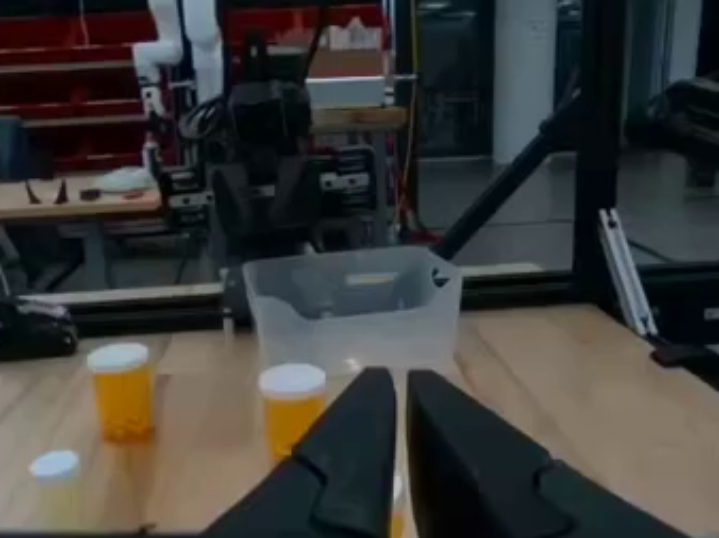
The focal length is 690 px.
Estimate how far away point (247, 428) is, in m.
0.54
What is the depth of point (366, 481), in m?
0.07
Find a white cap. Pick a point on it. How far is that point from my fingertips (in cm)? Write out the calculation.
Where the fingertips would meet: at (410, 408), depth ~ 11.0 cm
White cap: at (288, 383), depth ~ 45.7 cm
Forward = object depth - fingertip depth = 45.7 - 11.0 = 34.7 cm
Right of the fingertips ~ -4.9 cm
Down from the fingertips ~ 4.4 cm
Total distance = sqrt(forward**2 + right**2 + down**2) = sqrt(34.7**2 + (-4.9)**2 + 4.4**2) = 35.3 cm
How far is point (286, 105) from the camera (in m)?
0.58
